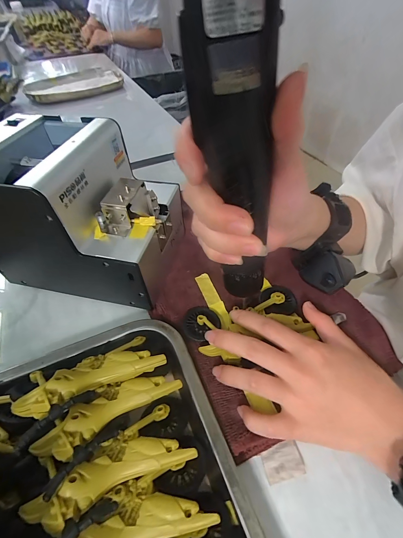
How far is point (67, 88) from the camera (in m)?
0.793
